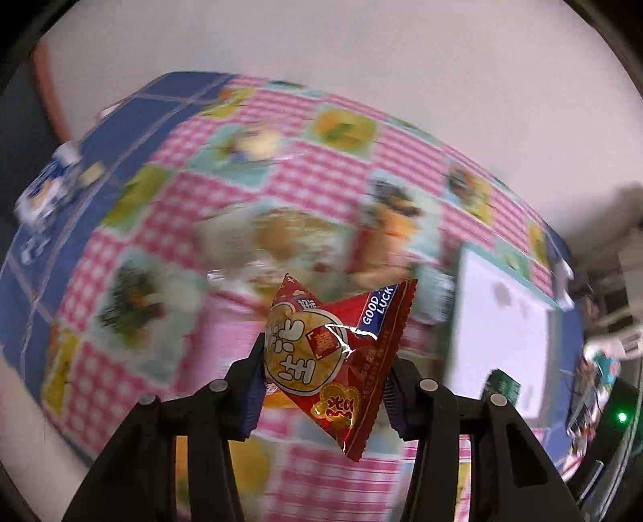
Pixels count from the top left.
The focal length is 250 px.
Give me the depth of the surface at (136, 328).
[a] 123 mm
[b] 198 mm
b

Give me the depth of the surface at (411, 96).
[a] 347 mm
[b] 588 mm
a

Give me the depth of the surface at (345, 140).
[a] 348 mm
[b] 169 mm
a

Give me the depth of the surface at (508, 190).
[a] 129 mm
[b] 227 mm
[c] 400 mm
c

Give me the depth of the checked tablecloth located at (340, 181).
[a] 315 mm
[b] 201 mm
a

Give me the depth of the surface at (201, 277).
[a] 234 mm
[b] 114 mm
a

